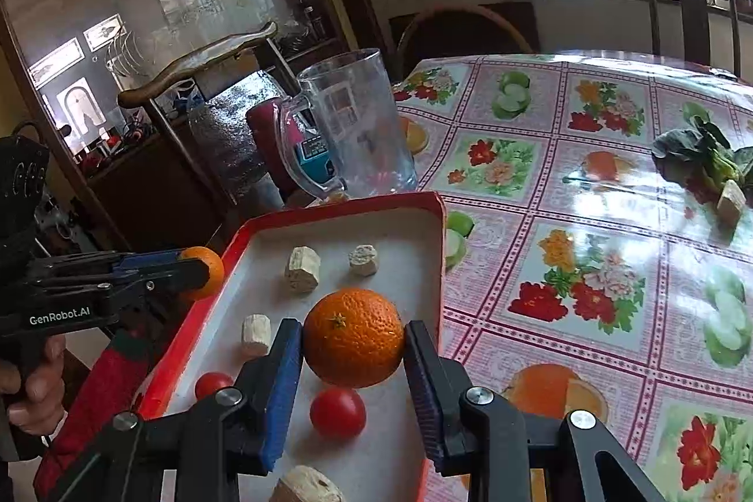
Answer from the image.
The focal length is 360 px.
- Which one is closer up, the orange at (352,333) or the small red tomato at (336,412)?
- the orange
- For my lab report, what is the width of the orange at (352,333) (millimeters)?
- Close to 33 millimeters.
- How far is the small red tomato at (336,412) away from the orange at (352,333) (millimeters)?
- I get 96 millimeters.
